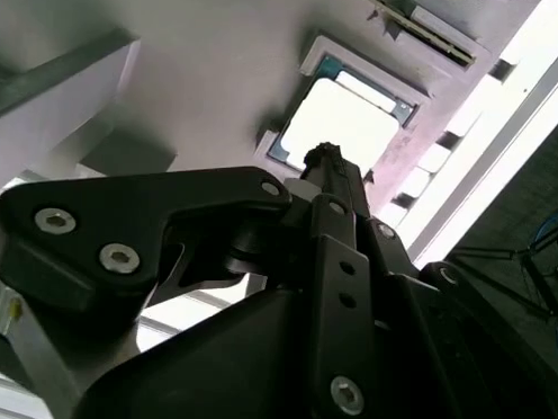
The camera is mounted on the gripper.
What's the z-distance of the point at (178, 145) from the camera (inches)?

8.9 inches

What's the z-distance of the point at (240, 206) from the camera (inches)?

4.2 inches

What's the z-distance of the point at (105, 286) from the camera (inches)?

2.8 inches

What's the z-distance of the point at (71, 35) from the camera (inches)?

7.9 inches

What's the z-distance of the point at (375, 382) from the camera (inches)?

2.7 inches

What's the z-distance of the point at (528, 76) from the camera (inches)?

7.8 inches

